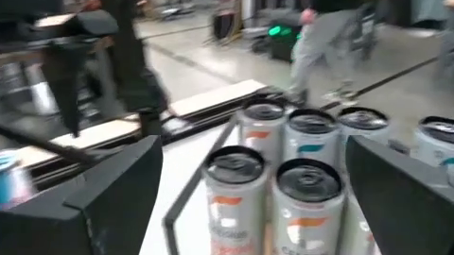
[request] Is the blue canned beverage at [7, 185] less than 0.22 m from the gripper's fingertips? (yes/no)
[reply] No
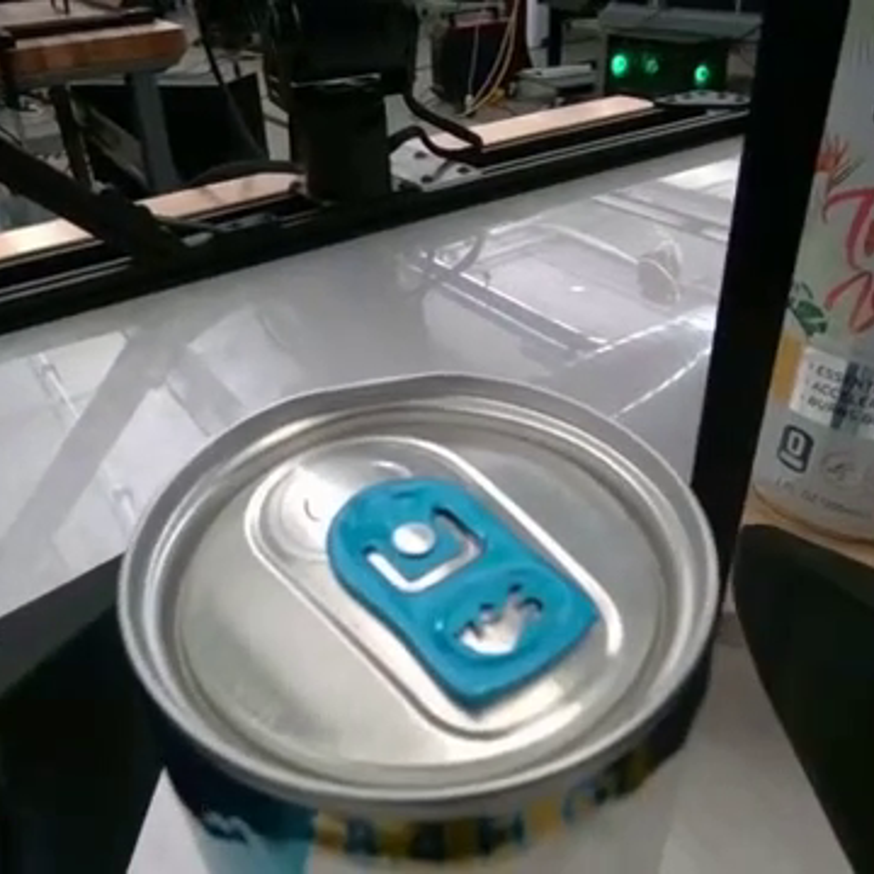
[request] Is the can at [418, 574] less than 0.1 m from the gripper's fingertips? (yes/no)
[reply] Yes
